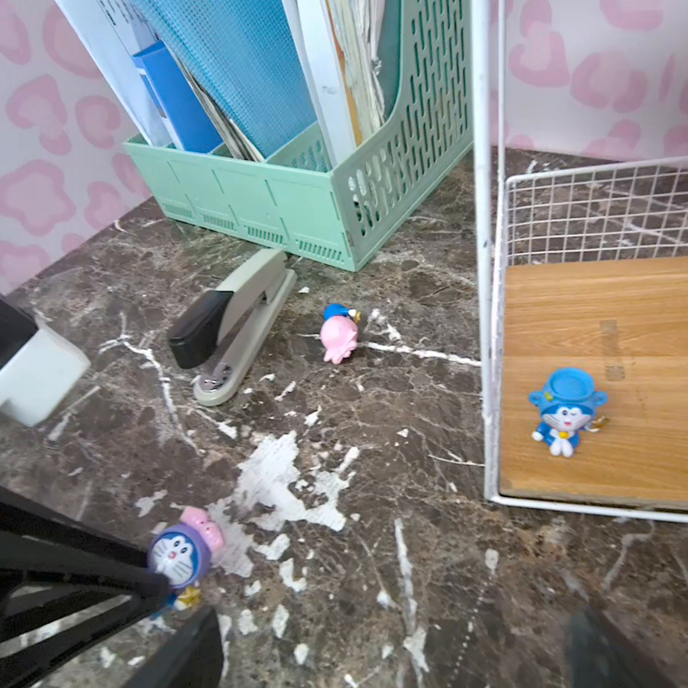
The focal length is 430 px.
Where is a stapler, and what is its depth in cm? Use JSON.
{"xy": [257, 286], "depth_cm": 37.3}
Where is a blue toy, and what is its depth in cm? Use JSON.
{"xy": [569, 401], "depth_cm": 22.0}
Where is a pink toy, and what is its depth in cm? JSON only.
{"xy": [193, 516], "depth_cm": 22.1}
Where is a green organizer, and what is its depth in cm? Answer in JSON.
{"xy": [291, 204], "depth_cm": 39.5}
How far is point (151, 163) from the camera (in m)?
0.490
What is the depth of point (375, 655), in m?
0.219
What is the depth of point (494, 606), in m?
0.221
